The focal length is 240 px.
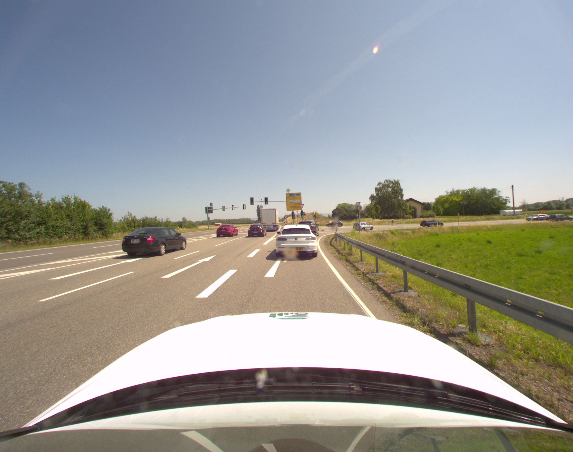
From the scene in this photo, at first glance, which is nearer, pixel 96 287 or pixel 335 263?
pixel 96 287

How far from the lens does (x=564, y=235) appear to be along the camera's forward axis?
28855mm

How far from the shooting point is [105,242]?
2327 cm

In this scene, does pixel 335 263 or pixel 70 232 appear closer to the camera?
pixel 335 263

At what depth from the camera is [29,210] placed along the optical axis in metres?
20.1

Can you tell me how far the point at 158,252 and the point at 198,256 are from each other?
6.67 ft

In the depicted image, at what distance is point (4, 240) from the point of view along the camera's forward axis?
59.5 ft

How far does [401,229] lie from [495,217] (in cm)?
4495

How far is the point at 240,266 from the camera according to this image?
27.6 ft

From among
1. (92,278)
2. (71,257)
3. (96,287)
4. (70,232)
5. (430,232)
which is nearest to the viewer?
(96,287)

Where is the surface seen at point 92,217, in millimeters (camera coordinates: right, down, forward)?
(-20436, -889, 25234)

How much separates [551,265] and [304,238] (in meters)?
16.1

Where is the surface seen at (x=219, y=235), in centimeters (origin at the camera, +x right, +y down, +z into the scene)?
(-760, 104, 2712)

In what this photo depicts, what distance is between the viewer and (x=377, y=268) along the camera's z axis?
740cm

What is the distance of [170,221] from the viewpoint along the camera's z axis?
4627cm

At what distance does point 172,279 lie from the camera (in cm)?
676

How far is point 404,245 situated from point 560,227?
36352 millimetres

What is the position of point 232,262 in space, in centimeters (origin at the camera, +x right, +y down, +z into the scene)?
(-213, 139, 942)

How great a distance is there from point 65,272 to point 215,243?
1121cm

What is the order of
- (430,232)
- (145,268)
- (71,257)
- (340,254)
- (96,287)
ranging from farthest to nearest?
(430,232)
(71,257)
(340,254)
(145,268)
(96,287)

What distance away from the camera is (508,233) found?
34.1 meters

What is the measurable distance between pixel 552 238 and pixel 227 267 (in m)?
36.5

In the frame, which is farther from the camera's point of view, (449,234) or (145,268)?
(449,234)
